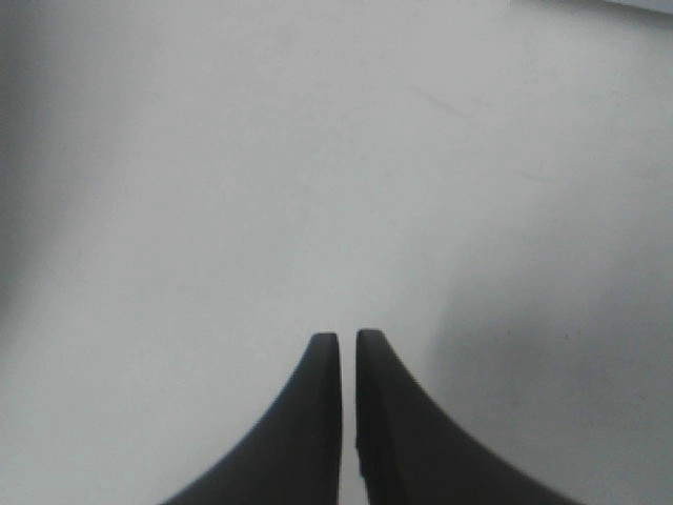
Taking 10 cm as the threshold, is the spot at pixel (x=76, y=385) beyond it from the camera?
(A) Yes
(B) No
(A) Yes
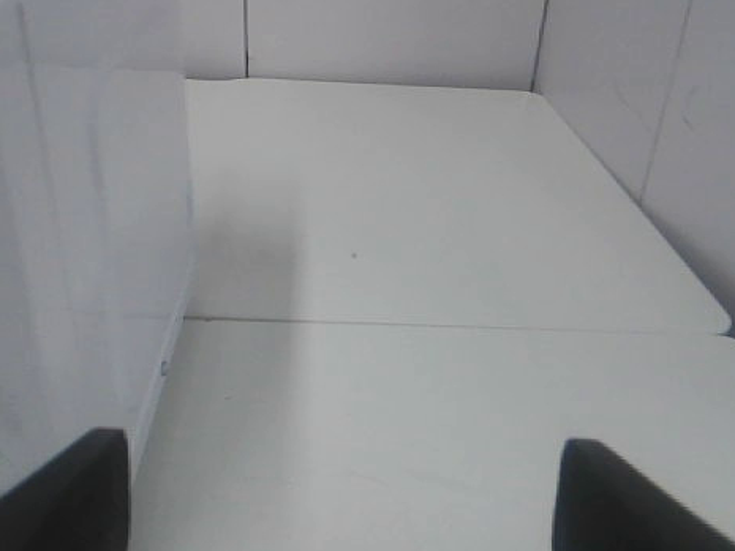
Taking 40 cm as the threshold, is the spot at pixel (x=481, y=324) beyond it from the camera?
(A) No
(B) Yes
(B) Yes
